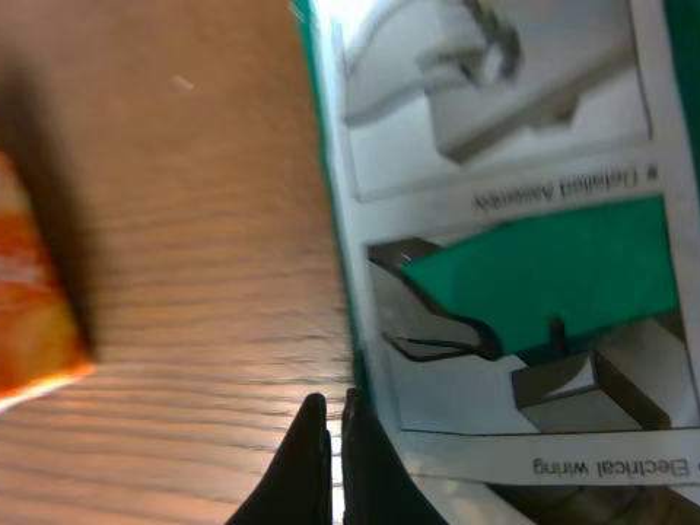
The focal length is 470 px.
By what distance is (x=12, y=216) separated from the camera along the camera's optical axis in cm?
12.9

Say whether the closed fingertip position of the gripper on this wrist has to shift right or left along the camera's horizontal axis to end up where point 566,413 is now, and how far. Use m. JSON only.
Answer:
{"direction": "right", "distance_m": 0.047}

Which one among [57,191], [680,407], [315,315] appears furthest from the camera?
[57,191]

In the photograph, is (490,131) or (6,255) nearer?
(490,131)

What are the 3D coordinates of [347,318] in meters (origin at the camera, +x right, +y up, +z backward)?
(-0.001, -0.013, -0.113)

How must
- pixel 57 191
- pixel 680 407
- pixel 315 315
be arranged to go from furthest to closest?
pixel 57 191
pixel 315 315
pixel 680 407

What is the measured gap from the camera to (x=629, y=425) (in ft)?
0.29

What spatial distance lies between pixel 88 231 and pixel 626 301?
0.14 meters

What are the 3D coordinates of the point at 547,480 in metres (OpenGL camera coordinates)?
(0.039, -0.043, -0.095)

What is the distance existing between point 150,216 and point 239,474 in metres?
0.07

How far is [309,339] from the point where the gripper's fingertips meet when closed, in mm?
27

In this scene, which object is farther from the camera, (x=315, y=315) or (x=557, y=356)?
(x=315, y=315)

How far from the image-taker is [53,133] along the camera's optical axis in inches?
5.31

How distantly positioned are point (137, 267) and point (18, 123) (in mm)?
62

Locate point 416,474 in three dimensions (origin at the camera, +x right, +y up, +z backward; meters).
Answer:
(0.015, -0.047, -0.107)

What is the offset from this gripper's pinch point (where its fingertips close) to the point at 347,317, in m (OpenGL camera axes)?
(0.004, 0.021, -0.018)

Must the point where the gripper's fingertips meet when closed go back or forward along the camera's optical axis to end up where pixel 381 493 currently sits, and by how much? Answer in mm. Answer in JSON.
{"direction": "back", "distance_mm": 33}

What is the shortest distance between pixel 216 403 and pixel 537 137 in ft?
0.33

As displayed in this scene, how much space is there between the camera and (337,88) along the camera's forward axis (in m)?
0.11

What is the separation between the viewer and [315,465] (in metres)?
0.07

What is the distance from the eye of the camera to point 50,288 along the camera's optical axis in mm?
130

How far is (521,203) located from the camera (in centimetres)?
9.3

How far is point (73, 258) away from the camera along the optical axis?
0.443ft

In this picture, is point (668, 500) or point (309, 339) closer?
point (668, 500)

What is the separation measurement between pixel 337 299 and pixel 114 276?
0.07 meters

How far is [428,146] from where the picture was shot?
0.325 ft

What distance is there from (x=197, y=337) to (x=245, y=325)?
0.01m
